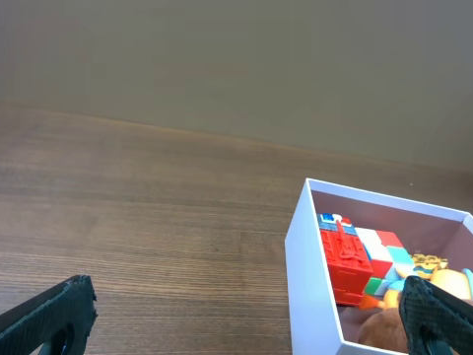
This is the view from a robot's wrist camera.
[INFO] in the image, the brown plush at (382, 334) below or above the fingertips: Below.
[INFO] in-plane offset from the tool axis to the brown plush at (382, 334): Right 4.0 inches, down 5.4 inches.
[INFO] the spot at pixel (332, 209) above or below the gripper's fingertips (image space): Above.
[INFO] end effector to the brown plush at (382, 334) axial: 3.6 inches.
